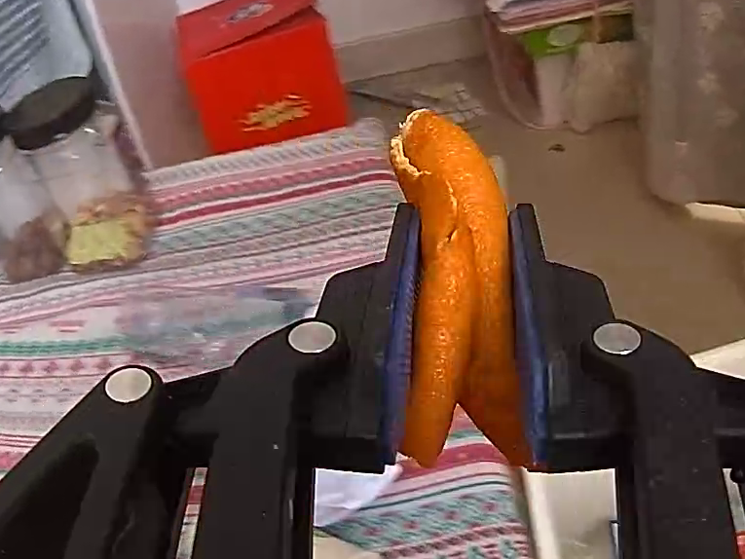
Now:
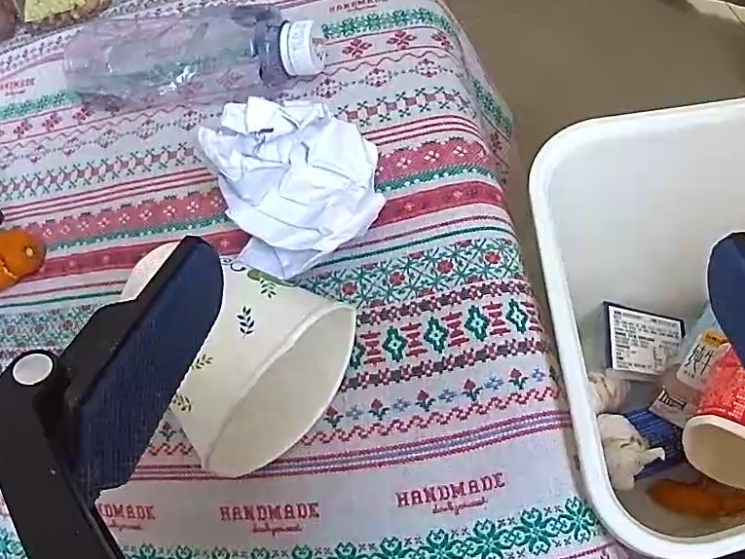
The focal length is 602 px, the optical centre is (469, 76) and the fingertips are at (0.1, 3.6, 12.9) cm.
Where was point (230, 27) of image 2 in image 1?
[263, 300]
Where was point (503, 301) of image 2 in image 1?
[499, 541]
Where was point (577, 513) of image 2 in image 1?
out of view
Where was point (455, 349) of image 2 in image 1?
out of view
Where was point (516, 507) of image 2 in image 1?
out of view
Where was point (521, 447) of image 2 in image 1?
out of view
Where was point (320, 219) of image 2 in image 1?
[347, 481]
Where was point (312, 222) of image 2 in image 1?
[340, 484]
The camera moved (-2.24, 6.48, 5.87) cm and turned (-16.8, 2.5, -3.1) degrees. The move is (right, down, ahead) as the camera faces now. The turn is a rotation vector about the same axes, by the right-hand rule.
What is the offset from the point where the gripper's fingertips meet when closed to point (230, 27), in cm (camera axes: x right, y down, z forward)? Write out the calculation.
Match in image 1: (263, 300)
Lens distortion: too large to triangulate
Estimated depth ~ 32.6 cm
Right of the camera ~ -13.8 cm
Down from the camera ~ -2.8 cm
Offset = (right, down, depth) - fingertips = (-13.8, -2.8, 32.6) - (0.1, 3.6, 12.9) = (-13.9, -6.4, 19.7) cm
Would closing now pinch that exact spot? no
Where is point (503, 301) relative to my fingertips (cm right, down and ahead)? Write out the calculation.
Match in image 1: (499, 541)
Lens distortion: large, but it has little effect on this depth
Corrected for the turn = (499, 541) rotated by (16.8, -2.5, 3.1) degrees = (453, 306)
Shift in x = 453 - 503 = -50 px
Pixels from centre = 453 - 469 = -16 px
Depth = (focal length * move right - pixels from centre * move ahead) / shift = (602 * (-2.24) - (-16) * 5.87) / (-50) = (-1348.48 - (-93.92)) / (-50) = -1254.56 / (-50) = 25.1 cm
Right of the camera ~ 1.5 cm
Down from the camera ~ 9.9 cm
Offset = (right, down, depth) - fingertips = (1.5, 9.9, 25.1) - (0.1, 3.6, 12.9) = (1.4, 6.3, 12.2) cm
Would closing now pinch that exact spot? no
